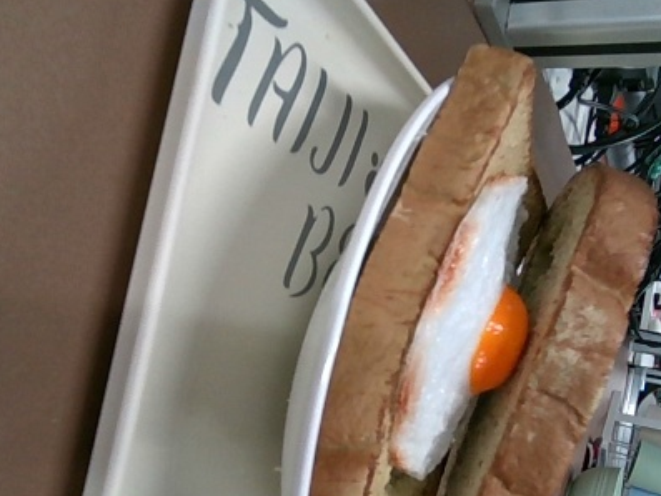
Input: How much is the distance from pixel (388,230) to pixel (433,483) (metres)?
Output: 0.08
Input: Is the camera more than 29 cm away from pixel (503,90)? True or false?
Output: False.
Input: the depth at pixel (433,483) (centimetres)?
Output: 18
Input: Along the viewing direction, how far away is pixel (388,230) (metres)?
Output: 0.15
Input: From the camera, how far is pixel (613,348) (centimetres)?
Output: 16
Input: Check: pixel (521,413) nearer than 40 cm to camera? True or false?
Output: True.
